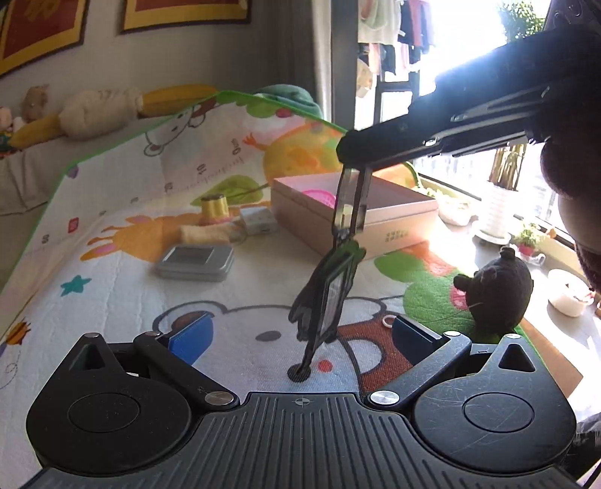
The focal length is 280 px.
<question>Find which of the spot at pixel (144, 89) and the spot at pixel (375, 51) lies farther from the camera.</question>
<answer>It's the spot at pixel (375, 51).</answer>
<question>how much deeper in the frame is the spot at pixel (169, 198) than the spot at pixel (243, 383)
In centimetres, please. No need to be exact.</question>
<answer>Close to 44 centimetres.</answer>
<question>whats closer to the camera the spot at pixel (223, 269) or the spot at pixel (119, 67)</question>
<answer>The spot at pixel (223, 269) is nearer.</answer>
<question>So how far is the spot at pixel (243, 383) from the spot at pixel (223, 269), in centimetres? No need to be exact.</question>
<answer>Somewhere around 15 centimetres.</answer>
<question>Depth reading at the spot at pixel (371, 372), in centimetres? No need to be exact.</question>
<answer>Close to 20 centimetres.</answer>
